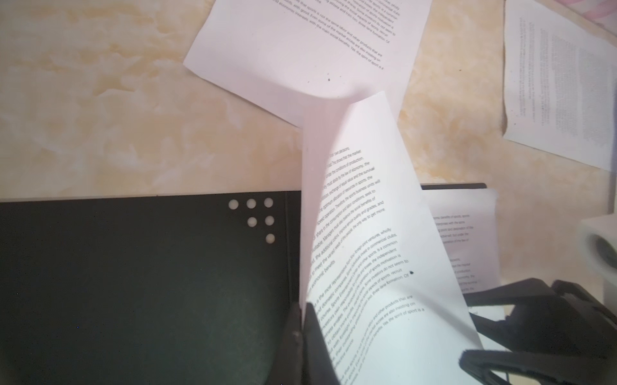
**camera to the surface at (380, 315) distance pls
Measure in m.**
It's 0.201 metres away.

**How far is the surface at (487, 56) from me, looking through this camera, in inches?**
I'd estimate 11.2 inches.

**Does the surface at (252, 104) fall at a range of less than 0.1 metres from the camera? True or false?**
false

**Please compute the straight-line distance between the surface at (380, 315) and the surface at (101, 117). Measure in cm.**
roughly 28.0 centimetres

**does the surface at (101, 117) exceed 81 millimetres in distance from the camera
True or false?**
true

